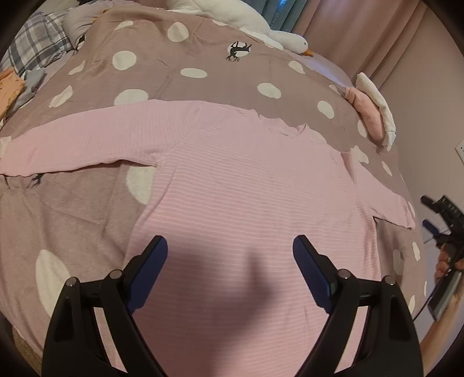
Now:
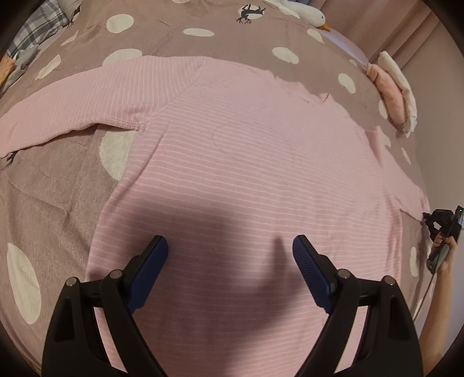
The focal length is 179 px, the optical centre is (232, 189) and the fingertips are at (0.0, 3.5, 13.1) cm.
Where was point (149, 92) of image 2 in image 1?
[160, 135]
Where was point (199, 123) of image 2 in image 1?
[201, 162]
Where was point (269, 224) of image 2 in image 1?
[254, 233]
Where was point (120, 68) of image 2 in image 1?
[133, 111]
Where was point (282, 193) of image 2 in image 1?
[263, 211]
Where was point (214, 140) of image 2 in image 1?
[212, 174]
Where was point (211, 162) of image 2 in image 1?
[211, 191]
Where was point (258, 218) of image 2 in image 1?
[245, 229]
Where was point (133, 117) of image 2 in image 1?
[151, 156]
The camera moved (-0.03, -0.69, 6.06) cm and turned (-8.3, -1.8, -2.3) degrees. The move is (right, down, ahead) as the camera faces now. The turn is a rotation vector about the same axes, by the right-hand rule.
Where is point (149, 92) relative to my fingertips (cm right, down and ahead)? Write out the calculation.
Same point in image 1: (160, 135)
Lens distortion: too large to triangulate
Estimated depth ≈ 16.0 cm
Right of the camera ≈ -9.3 cm
Down from the camera ≈ -10.8 cm
Offset = (right, down, depth) − fingertips = (-9.3, -10.8, 16.0) − (0.0, 3.5, 13.1) = (-9.3, -14.3, 2.9) cm
Between the fingers? no
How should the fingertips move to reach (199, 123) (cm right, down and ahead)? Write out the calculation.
Same point in image 1: (201, 162)
Lens distortion: too large to triangulate
Estimated depth ≈ 15.9 cm
Right of the camera ≈ -3.1 cm
Down from the camera ≈ -6.2 cm
Offset = (right, down, depth) − fingertips = (-3.1, -6.2, 15.9) − (0.0, 3.5, 13.1) = (-3.1, -9.7, 2.8) cm
Between the fingers? no
